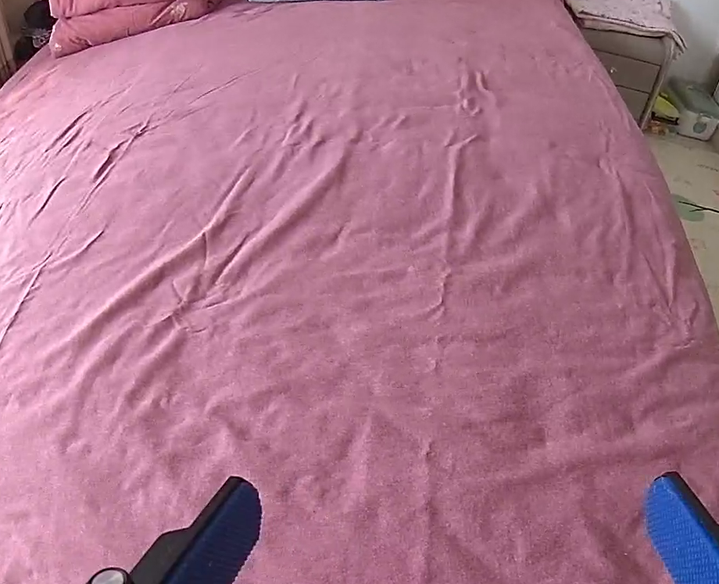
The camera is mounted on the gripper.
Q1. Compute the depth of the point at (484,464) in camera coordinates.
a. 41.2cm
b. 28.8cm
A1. a

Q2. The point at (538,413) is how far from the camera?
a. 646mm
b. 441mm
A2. b

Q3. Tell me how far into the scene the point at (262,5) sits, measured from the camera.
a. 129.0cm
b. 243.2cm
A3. a

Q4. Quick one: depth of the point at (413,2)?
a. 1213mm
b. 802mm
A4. a

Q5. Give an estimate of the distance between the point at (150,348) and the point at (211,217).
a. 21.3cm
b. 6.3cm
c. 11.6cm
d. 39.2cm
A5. a

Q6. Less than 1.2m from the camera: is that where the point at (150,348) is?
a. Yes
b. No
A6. a

